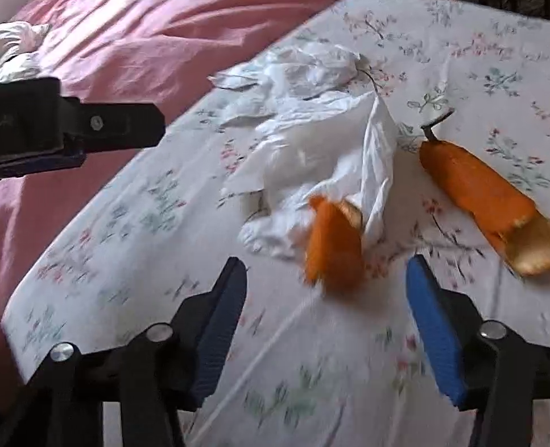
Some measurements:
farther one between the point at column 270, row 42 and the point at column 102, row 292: point at column 270, row 42
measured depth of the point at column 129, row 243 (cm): 20
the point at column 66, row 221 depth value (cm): 24
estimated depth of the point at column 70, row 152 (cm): 10
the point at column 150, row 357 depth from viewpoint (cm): 7
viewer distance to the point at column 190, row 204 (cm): 21
